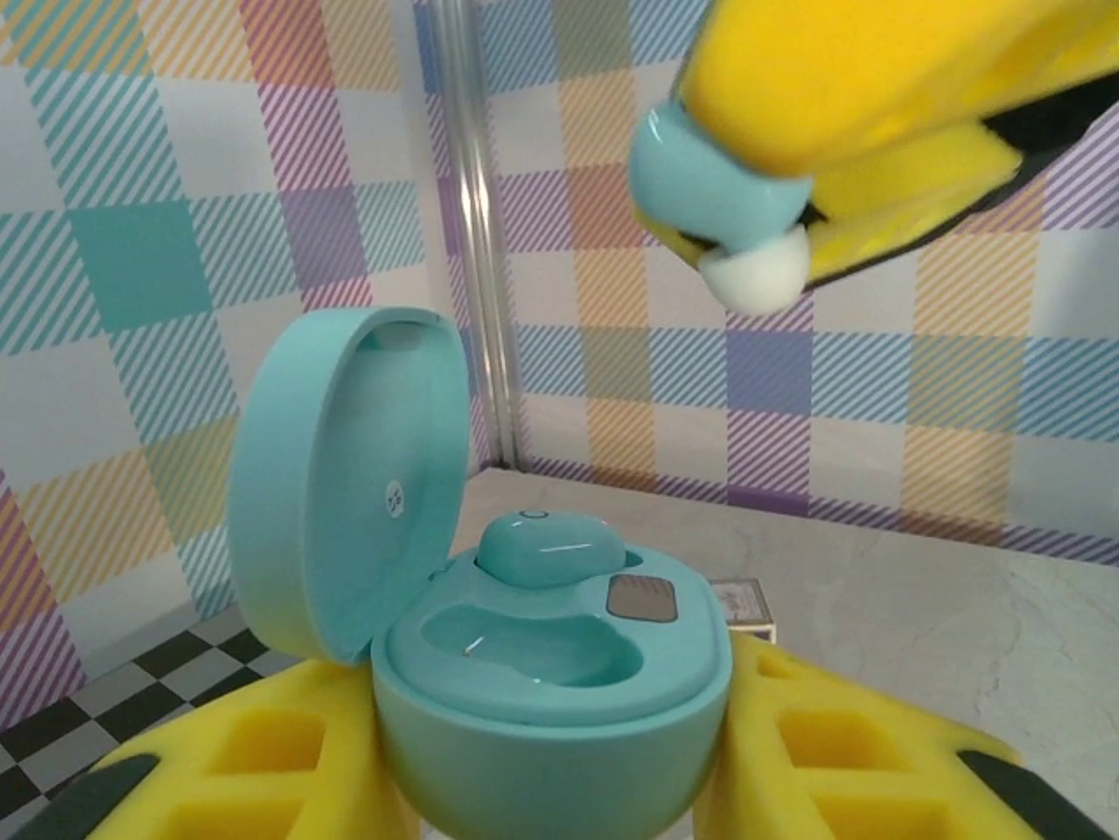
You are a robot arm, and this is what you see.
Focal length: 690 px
1. Would the lid be cut away before the middle if you cropped the photo bit by bit from its left side?
Yes
2. Which sideways nudge to the lid is the risky one with the seated light blue earbud at (534, 550) nearby, right or left from the camera's view?
Right
